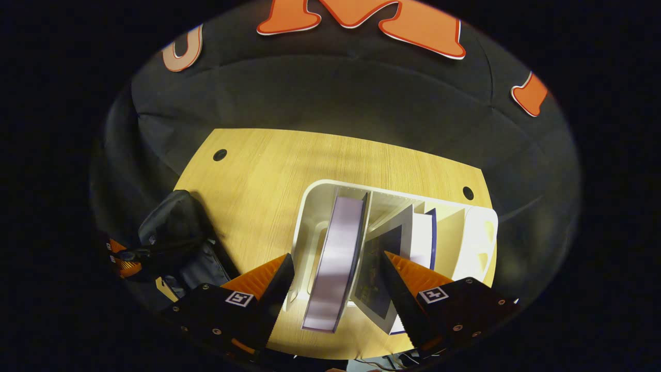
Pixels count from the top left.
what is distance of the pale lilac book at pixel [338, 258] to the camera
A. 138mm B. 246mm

A

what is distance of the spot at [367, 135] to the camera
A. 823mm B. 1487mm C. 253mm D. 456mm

D

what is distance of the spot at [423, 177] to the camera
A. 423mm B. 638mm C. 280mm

A

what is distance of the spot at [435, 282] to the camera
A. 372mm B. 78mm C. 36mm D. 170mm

B

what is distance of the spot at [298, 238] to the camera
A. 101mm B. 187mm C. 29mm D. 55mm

B

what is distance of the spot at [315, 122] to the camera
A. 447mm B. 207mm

A

